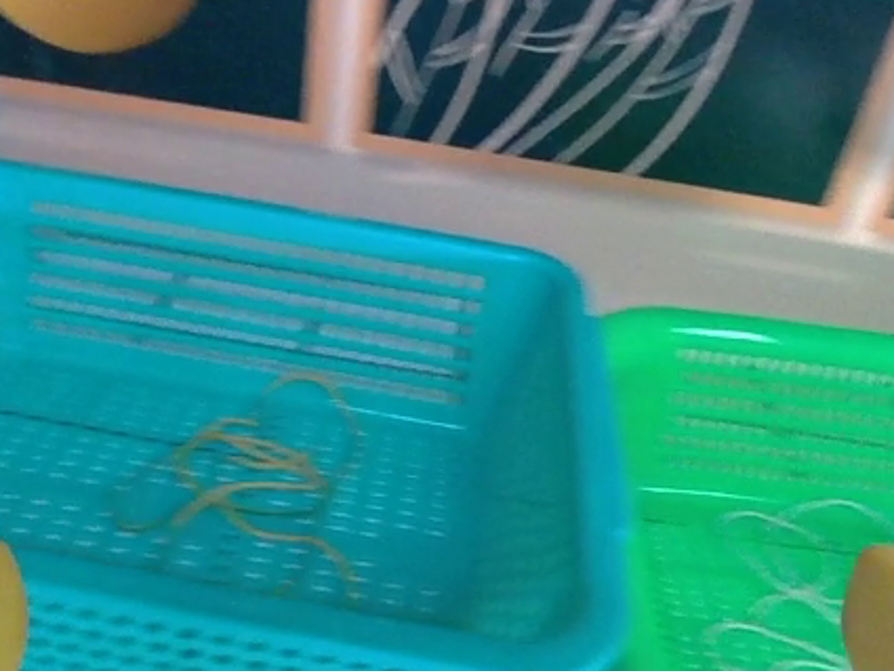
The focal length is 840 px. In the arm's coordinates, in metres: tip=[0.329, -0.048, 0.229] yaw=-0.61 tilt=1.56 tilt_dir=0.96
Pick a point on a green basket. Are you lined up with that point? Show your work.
Green basket: at (791, 446)
Where the gripper would land, going straight down: below the image
Offset right in the image ~ 0.219 m
Offset up in the image ~ 0.284 m
Image right, in the arm's axes = (cos(yaw), sin(yaw)) = (cos(-0.61), sin(-0.61)) = (0.820, -0.573)
Image up, in the arm's axes = (-sin(yaw), cos(yaw)) = (0.573, 0.820)
Move = offset right * image right + offset up * image up = 0.219 * (0.820, -0.573) + 0.284 * (0.573, 0.820) = (0.342, 0.107) m
Target = tip + move = (0.329, -0.048) + (0.342, 0.107) = (0.671, 0.059) m
Length of the move = sqrt(0.342**2 + 0.107**2) = 0.358 m
Lined up (within 0.02 m)? 0.358 >= 0.02, so no
